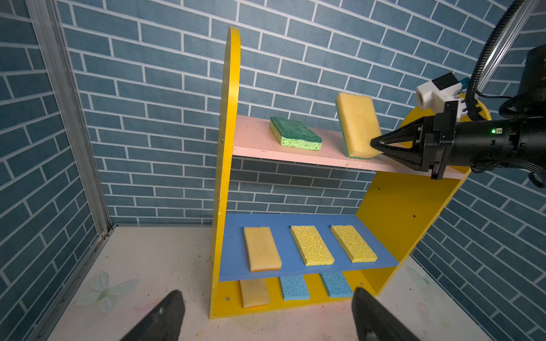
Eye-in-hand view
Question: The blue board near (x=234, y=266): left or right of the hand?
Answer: left

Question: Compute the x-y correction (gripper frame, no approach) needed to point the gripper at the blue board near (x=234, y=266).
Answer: left by 6.5 centimeters and down by 25.0 centimeters

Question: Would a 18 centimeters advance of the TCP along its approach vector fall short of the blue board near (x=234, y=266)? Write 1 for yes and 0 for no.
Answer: 1

